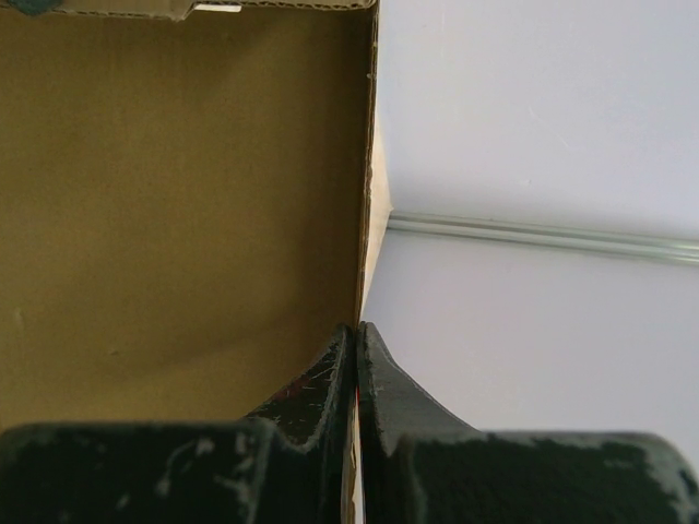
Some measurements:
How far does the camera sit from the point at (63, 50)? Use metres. 0.140 m.
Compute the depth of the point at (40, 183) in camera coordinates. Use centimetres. 14.8 cm.
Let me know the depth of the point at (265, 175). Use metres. 0.151 m.
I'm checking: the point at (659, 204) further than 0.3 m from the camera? Yep.
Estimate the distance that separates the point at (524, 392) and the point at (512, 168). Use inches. 12.6 in.
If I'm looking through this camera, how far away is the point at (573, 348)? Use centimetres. 66.6 cm.
